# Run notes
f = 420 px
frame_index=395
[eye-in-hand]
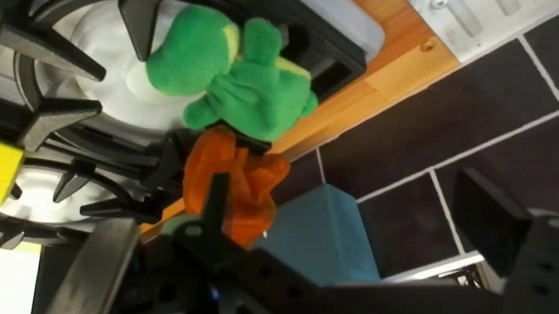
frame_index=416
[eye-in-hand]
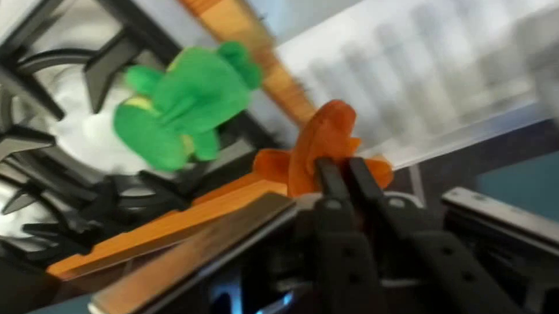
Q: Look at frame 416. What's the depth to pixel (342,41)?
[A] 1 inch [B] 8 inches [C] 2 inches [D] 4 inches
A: [B] 8 inches
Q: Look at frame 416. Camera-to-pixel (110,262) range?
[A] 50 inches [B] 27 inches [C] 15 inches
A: [C] 15 inches
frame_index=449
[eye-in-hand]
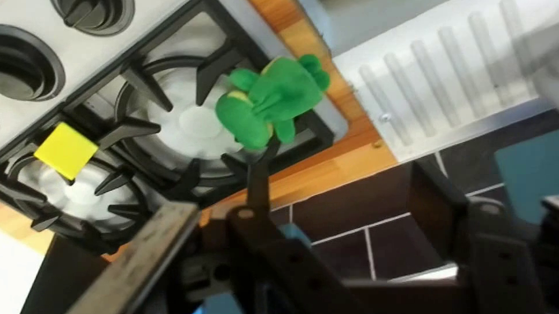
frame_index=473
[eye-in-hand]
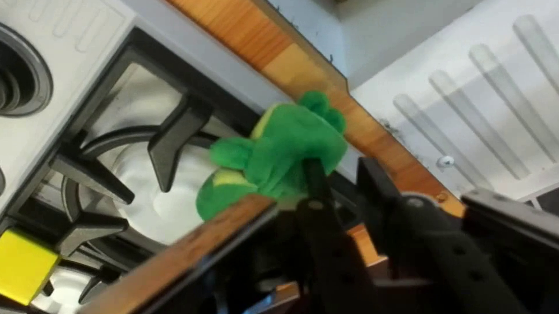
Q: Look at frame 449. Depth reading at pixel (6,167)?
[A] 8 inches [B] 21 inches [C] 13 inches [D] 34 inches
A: [C] 13 inches
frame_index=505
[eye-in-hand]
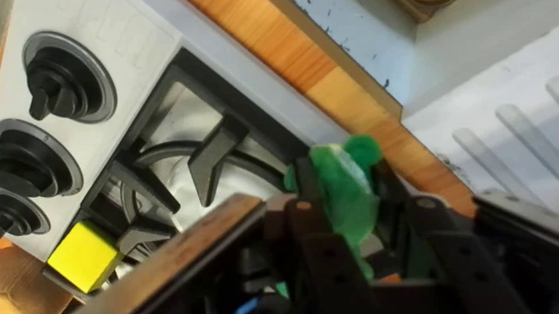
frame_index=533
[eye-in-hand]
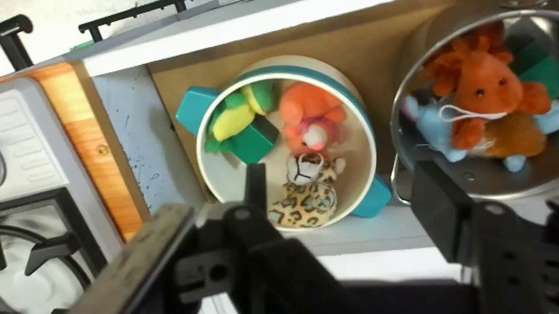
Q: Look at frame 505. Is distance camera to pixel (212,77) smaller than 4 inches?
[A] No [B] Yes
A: [A] No
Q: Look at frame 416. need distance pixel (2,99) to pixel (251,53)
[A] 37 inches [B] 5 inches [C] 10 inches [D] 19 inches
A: [B] 5 inches
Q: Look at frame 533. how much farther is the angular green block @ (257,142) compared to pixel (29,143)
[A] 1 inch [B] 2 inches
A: [B] 2 inches
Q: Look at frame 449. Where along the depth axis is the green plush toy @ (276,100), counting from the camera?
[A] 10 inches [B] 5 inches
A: [A] 10 inches
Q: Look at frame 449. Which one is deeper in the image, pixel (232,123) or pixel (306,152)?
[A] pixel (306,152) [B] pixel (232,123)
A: [A] pixel (306,152)
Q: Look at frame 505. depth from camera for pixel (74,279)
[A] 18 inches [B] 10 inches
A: [B] 10 inches
